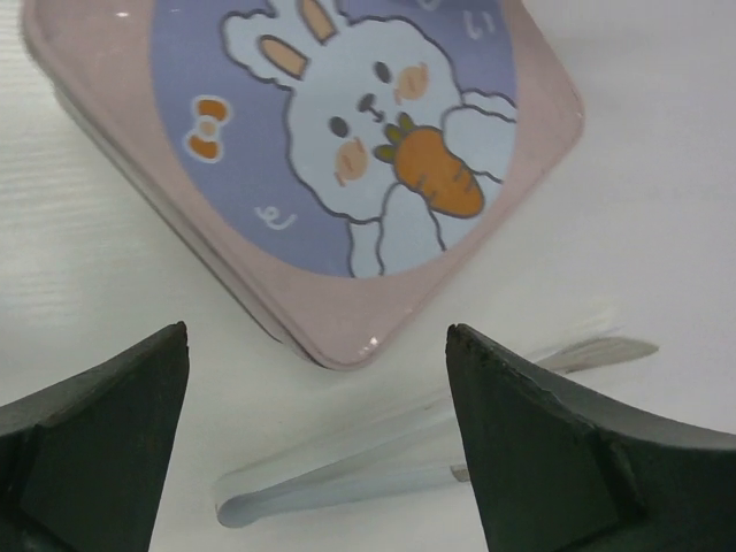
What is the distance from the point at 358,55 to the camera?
0.205 m

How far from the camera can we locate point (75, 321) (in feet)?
0.708

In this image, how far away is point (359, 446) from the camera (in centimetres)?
28.6

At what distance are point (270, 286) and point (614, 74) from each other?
0.978 feet

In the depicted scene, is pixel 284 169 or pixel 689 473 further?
pixel 284 169

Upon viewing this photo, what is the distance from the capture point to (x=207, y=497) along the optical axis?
0.250 meters

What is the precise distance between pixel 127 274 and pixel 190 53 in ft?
0.349

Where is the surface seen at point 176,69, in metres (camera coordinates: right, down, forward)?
(-0.069, -0.074, 0.172)

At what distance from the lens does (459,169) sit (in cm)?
22.6

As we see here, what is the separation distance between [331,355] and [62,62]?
14.2 cm

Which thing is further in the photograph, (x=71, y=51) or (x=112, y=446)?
(x=71, y=51)

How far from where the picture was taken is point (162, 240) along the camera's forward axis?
0.231 m

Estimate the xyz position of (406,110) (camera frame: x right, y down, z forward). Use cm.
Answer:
(1.6, -7.1, 21.5)

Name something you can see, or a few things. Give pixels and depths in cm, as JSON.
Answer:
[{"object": "box", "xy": [216, 207], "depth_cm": 17.9}]

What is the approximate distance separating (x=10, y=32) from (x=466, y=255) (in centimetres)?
21.9

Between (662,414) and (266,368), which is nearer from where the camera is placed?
(266,368)

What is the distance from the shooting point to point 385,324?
0.210 m

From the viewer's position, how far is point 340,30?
0.661 feet
